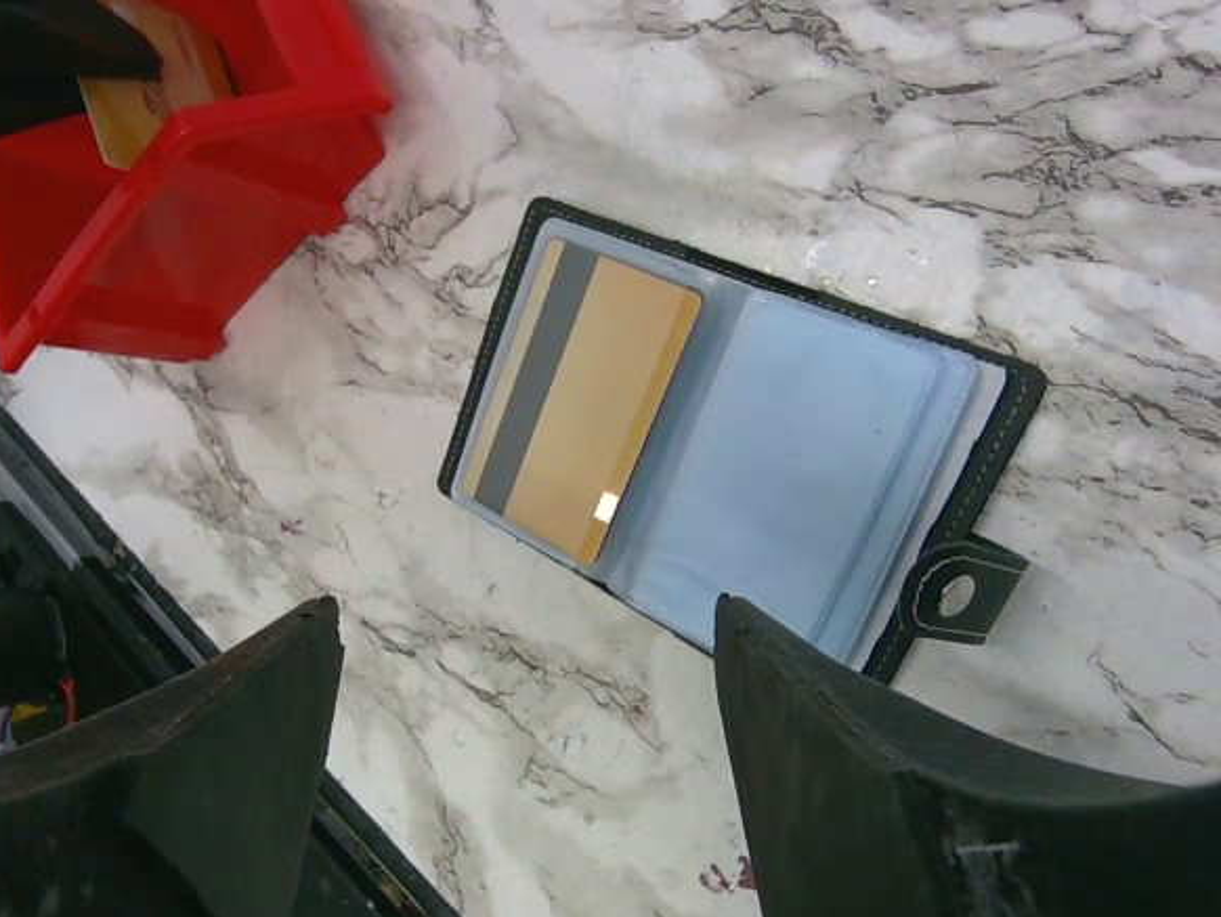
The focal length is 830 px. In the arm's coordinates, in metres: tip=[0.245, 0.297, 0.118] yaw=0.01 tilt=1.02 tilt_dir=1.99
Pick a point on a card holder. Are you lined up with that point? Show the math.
Card holder: at (697, 429)
Where the gripper would land if it went straight down: (727, 585)
Gap right in the image ≈ -0.007 m
Gap up in the image ≈ 0.043 m
Image right, in the arm's axes = (cos(yaw), sin(yaw)) = (cos(0.01), sin(0.01)) = (1.000, 0.010)
Image up, in the arm's axes = (-sin(yaw), cos(yaw)) = (-0.010, 1.000)
Move = gap right × image right + gap up × image up = -0.007 × (1.000, 0.010) + 0.043 × (-0.010, 1.000) = (-0.007, 0.043) m
Target = tip + move = (0.245, 0.297) + (-0.007, 0.043) = (0.238, 0.340) m
Length of the move = √((-0.007)² + 0.043²) = 0.044 m
Lined up (within 0.02 m)? 0.044 ≥ 0.02, so no
